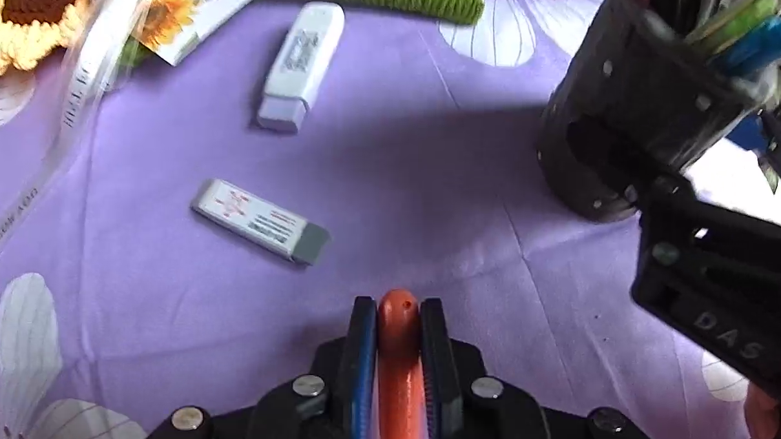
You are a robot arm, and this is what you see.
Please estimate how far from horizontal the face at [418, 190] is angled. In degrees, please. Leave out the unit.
0

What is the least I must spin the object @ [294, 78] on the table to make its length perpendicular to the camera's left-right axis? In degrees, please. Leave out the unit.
6

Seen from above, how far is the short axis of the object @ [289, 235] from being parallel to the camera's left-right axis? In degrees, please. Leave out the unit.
70

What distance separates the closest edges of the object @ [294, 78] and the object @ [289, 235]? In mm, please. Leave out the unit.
33

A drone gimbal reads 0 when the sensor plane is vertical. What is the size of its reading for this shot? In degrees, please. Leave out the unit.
67

